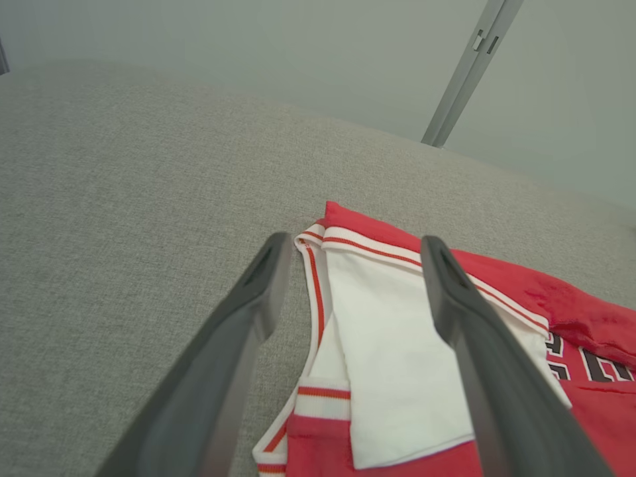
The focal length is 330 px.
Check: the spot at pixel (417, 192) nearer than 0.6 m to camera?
Yes
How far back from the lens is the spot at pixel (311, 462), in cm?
13.8 cm
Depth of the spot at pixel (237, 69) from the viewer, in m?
0.669 m
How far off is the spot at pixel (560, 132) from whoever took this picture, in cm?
71.9 cm
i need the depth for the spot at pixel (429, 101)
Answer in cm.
68.6 cm
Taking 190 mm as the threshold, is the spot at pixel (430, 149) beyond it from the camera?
Yes
